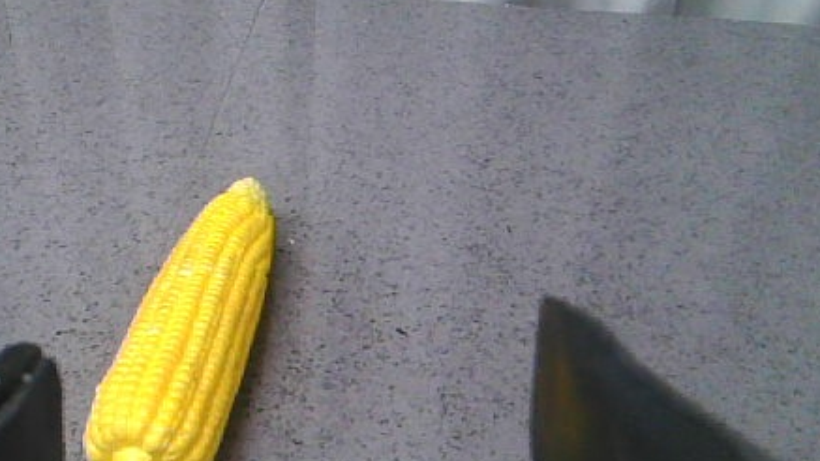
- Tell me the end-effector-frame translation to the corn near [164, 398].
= 4.8 cm to the left, then 13.0 cm down, then 18.3 cm forward
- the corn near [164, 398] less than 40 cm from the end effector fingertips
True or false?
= true
